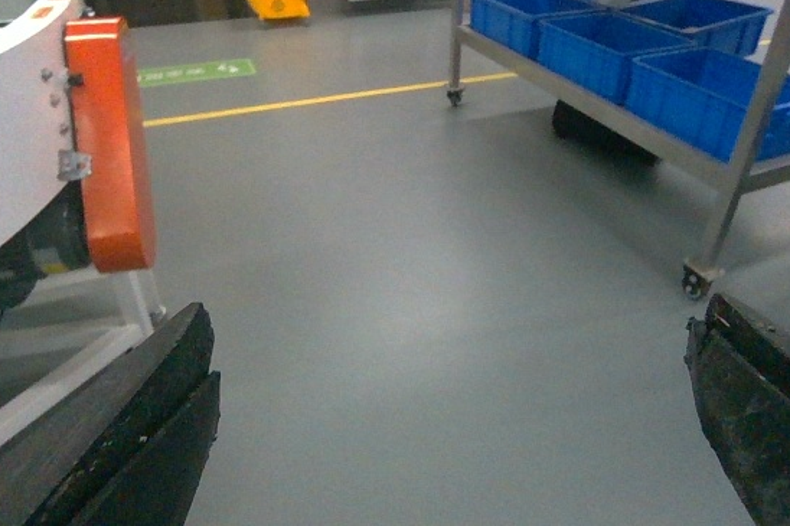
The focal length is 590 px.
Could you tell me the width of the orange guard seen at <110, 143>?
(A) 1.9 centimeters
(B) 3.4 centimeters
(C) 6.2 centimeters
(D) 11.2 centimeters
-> (D) 11.2 centimeters
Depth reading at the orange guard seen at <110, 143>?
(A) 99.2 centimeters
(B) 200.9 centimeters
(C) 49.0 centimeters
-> (A) 99.2 centimeters
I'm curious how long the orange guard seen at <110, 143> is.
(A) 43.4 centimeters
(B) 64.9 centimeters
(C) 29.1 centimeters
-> (A) 43.4 centimeters
